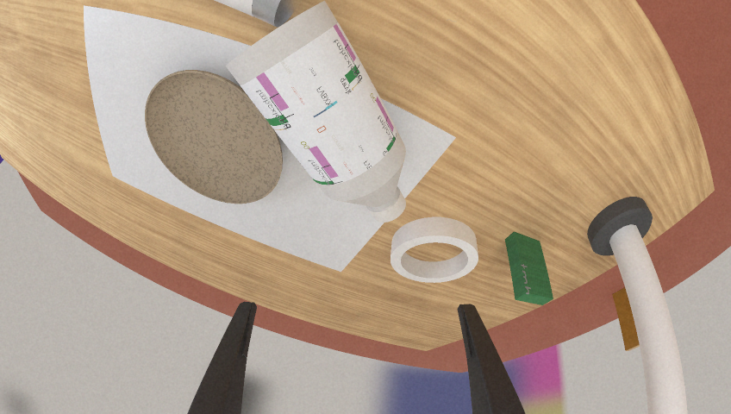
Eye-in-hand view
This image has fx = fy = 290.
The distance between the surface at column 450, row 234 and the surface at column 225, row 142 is 23.4 centimeters.
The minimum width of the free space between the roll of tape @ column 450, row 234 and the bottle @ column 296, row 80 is 6.0 centimeters.
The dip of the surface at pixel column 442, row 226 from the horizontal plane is 90 deg.
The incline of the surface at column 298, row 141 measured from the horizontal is 15 deg.
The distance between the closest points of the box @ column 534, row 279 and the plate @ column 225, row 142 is 24.9 centimeters.
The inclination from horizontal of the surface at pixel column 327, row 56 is 54 deg.
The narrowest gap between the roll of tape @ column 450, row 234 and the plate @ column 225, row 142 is 13.7 centimeters.
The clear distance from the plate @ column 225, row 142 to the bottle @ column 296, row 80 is 2.3 centimeters.
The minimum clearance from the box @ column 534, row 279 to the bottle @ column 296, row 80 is 14.4 centimeters.
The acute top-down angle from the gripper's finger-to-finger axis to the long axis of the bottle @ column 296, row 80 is 61 deg.
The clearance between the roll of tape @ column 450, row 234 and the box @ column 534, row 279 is 3.4 centimeters.
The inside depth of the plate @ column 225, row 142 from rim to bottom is 1.4 centimeters.
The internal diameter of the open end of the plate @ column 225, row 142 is 14.9 centimeters.
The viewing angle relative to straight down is 48 deg.
